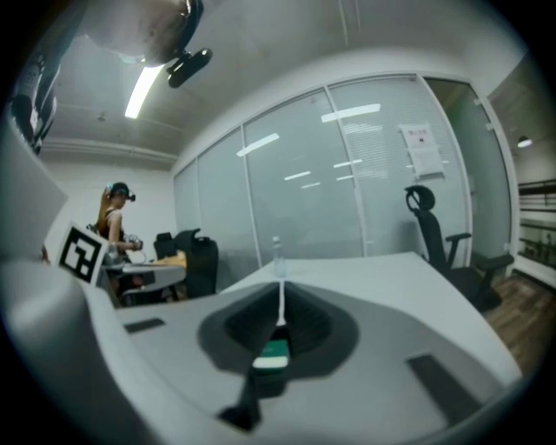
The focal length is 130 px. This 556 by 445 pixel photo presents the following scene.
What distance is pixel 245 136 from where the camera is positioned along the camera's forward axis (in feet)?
4.694

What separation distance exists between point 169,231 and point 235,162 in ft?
7.532

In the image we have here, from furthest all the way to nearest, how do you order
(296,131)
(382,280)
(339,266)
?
(296,131) > (339,266) > (382,280)

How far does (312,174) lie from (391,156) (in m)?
0.698

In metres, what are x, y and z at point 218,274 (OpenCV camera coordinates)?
(-0.996, 0.856, 1.851)

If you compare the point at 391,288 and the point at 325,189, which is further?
the point at 325,189

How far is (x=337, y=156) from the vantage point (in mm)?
1010

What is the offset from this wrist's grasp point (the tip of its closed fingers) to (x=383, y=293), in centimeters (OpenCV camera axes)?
(38.4, 21.8, 26.3)

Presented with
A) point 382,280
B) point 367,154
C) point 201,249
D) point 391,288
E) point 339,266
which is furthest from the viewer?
point 367,154

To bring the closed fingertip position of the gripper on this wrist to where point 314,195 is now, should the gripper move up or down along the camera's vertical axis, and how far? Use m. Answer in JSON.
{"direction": "up", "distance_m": 0.278}

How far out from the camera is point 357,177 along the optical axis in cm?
95.3

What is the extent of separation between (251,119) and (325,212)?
143.6 centimetres

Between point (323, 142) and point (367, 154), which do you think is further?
point (323, 142)

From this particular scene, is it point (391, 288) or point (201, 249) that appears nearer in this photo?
point (391, 288)

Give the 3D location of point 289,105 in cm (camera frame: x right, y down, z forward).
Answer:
(9.0, -125.1, 114.6)

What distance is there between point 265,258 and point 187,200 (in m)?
1.924

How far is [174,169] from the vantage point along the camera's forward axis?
7.843ft

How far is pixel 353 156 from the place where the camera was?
3.114ft

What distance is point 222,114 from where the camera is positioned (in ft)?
5.262

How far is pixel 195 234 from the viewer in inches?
28.80

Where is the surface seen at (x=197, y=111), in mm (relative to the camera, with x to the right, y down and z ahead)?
(-1718, -2225, 1921)

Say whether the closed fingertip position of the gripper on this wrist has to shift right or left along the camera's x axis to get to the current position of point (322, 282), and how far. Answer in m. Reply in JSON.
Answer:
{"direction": "right", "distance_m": 0.204}

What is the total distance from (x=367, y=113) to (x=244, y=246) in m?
1.900

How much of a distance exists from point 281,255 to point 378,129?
127.5 cm

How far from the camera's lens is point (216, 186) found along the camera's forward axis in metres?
1.696

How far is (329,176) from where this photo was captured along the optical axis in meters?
1.058

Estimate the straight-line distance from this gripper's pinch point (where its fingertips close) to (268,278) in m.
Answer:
0.671
